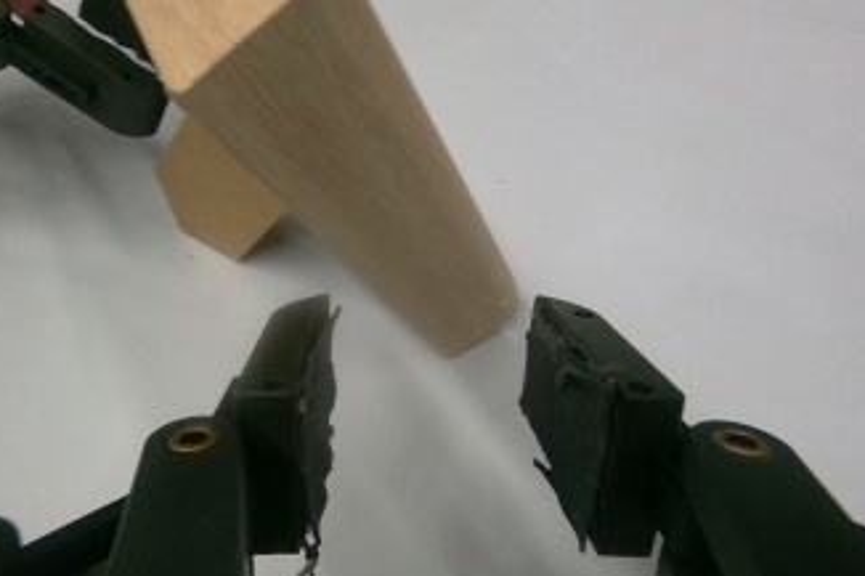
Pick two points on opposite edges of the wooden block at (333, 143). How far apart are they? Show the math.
Physical size ≈ 2.8 cm
Opposite edges: (282, 196), (403, 72)
Size in pixels = √((403 - 282)² + (196 - 72)²) = 173 px
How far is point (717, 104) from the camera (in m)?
0.229
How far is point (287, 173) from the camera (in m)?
0.094
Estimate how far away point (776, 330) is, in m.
0.173
